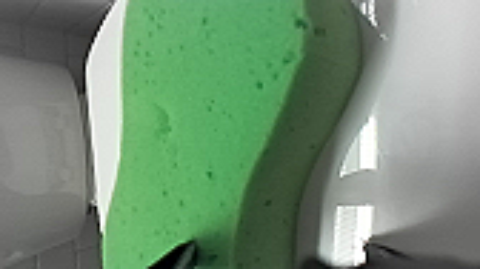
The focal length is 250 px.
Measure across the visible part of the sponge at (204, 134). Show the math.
Real span ≈ 11.4 cm
Edges: (124, 134), (330, 134)
Span in pixels = 330 - 124 = 206 px
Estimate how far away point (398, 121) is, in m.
0.11
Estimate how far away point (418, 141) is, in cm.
10.1
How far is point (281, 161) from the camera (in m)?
0.10
